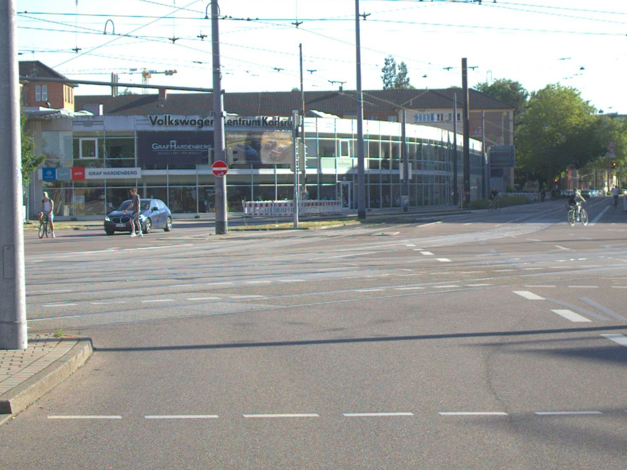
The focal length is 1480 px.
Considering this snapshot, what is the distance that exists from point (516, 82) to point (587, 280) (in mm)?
32054

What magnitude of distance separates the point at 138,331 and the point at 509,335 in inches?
165

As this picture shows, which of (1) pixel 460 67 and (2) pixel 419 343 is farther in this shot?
(1) pixel 460 67

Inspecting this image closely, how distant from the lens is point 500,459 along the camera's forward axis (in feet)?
29.1

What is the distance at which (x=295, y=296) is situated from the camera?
73.7 ft

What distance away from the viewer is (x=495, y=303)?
2063 cm

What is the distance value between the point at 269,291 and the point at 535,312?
204 inches

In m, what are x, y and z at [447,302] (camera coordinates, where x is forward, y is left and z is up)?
(20.81, -1.88, -0.93)

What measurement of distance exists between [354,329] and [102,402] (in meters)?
6.32

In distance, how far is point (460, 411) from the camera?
1103 cm

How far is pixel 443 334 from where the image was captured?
1676 cm

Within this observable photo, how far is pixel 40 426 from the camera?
10074mm

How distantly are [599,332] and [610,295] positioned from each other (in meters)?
5.01

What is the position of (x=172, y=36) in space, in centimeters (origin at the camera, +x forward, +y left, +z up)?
(3566, 339, 474)

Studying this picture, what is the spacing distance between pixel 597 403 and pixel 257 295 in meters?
11.3

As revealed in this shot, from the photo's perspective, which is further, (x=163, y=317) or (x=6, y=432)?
(x=163, y=317)

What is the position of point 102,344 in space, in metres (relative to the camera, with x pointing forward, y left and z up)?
(14.54, 2.07, -1.07)

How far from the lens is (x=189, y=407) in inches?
435

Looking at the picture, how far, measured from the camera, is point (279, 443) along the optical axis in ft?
30.9

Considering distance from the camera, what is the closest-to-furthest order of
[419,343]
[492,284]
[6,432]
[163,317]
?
[6,432] < [419,343] < [163,317] < [492,284]

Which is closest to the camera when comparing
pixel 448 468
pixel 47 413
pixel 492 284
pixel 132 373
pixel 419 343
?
pixel 448 468

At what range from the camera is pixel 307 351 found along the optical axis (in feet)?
49.4

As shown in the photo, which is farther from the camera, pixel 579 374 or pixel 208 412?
pixel 579 374
